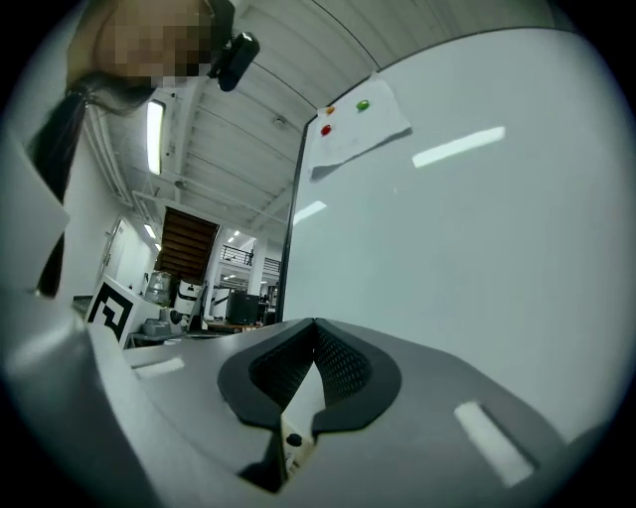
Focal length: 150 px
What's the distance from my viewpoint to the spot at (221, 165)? 161.0 cm
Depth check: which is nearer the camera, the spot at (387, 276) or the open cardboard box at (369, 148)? No open cardboard box in view, so I can't say.
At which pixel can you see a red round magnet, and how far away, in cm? (326, 129), 26.1 cm
